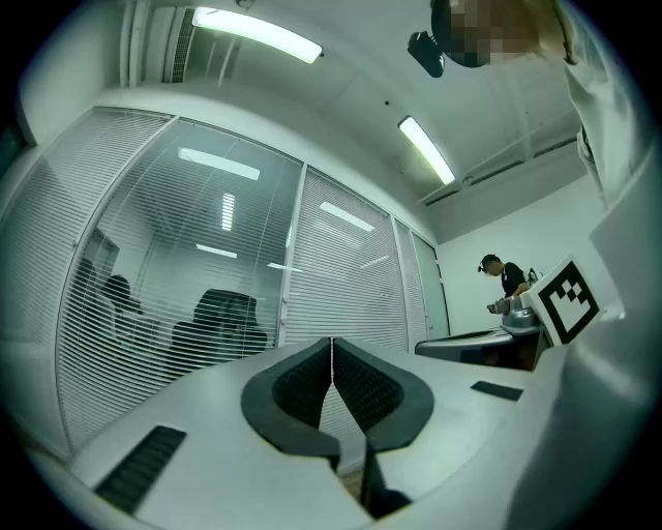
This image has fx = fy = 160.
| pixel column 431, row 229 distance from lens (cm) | 288 |
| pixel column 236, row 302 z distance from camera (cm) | 65 |
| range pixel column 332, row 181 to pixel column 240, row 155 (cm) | 82 |
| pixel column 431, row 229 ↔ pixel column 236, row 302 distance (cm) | 348 |
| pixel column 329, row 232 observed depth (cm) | 114 |
